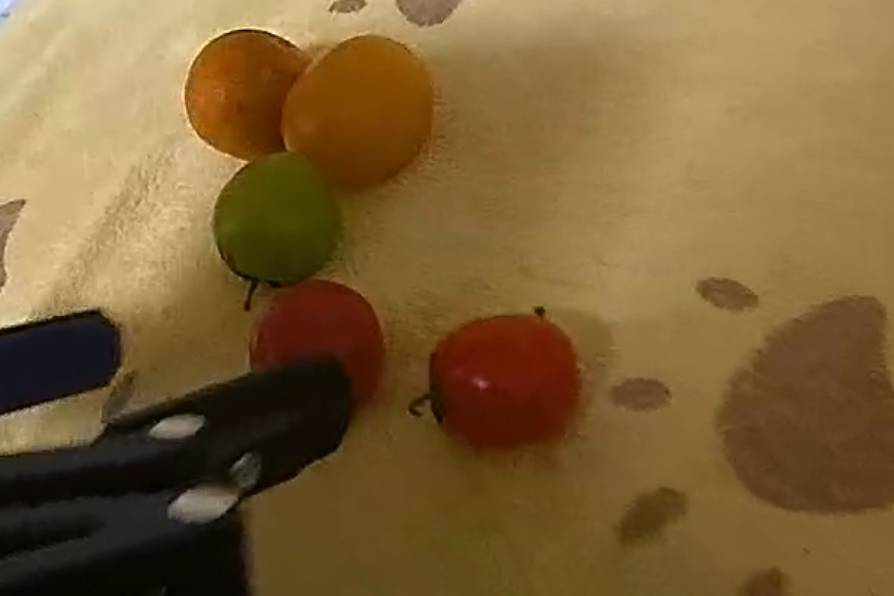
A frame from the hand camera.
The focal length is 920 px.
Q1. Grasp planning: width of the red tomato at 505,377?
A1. 27 millimeters

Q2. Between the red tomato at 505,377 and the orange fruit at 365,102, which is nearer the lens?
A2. the red tomato

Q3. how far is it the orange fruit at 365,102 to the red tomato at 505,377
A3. 85 millimeters

